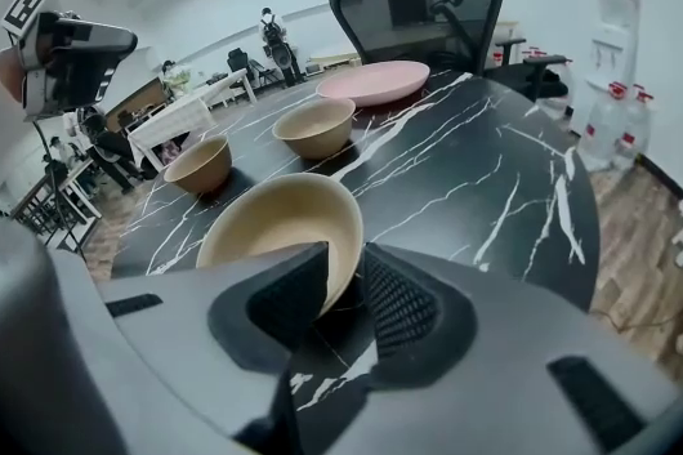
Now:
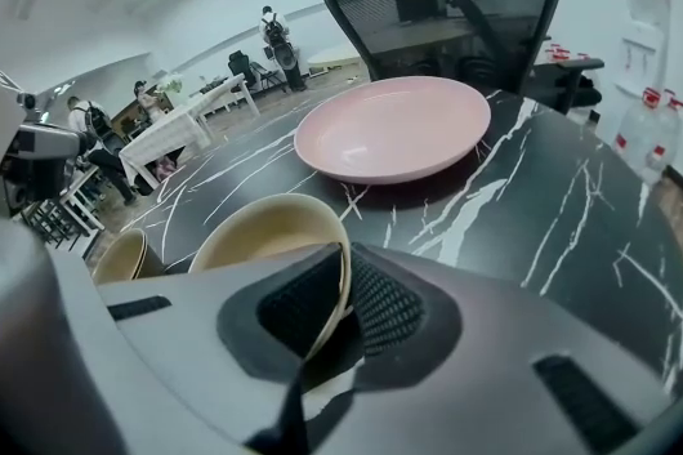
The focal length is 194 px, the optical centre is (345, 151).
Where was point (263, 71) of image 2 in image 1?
[261, 69]
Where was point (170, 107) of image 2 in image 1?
[173, 98]
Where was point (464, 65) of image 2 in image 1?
[434, 56]
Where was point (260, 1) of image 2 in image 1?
[261, 2]
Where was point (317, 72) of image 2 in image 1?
[314, 71]
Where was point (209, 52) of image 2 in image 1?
[209, 48]
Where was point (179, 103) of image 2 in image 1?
[185, 93]
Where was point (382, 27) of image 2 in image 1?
[376, 30]
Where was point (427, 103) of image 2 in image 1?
[398, 75]
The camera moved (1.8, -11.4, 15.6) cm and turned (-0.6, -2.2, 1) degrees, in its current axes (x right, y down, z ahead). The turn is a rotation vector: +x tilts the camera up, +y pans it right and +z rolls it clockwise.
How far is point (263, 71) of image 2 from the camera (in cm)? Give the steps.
Same point in image 1: (261, 69)
Lens distortion: too large to triangulate
Estimated depth ≈ 405.2 cm
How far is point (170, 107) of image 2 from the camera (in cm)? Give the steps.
Same point in image 1: (173, 98)
Lens distortion: too large to triangulate
Estimated depth ≈ 139.8 cm
